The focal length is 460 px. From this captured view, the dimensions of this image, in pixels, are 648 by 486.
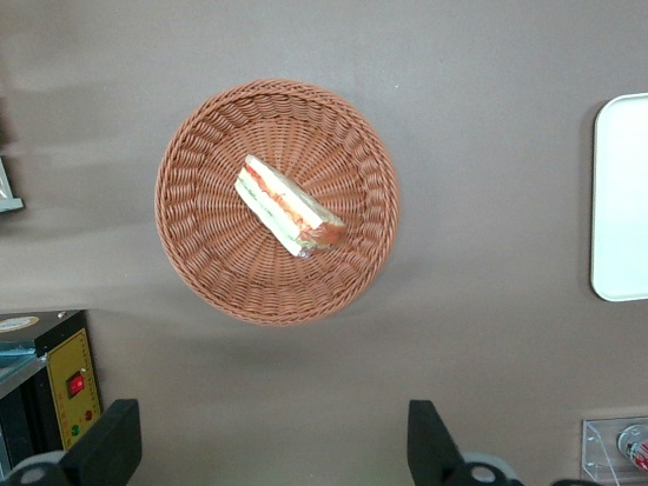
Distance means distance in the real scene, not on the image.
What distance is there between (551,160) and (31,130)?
66.9 cm

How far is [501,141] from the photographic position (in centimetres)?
58.9

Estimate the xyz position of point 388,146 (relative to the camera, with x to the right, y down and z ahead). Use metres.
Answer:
(0.081, -0.122, 0.588)

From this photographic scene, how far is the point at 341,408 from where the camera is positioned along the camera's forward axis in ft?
2.126

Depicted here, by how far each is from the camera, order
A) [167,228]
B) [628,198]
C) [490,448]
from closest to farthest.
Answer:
1. [167,228]
2. [628,198]
3. [490,448]

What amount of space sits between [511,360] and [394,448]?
212 mm

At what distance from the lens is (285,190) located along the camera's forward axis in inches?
20.09

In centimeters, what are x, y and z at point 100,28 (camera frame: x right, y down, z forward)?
(-27.5, -26.4, 56.3)

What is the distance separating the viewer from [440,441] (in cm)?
11.8

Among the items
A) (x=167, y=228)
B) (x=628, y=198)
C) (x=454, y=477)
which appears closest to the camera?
(x=454, y=477)

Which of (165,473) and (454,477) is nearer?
(454,477)

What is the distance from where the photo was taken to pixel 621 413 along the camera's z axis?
2.139ft

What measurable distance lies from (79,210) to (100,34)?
0.222m

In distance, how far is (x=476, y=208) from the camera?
0.603m

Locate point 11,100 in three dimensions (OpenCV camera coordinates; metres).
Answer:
(-0.398, -0.181, 0.575)

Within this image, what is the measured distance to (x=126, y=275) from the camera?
61.3cm

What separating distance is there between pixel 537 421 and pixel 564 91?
0.453 metres

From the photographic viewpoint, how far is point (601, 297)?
618 mm

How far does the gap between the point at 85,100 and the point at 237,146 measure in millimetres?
203

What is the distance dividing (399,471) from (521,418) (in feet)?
0.630

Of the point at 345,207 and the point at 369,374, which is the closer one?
the point at 345,207

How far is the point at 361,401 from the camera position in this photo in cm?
64.7

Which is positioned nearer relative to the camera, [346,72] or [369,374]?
[346,72]
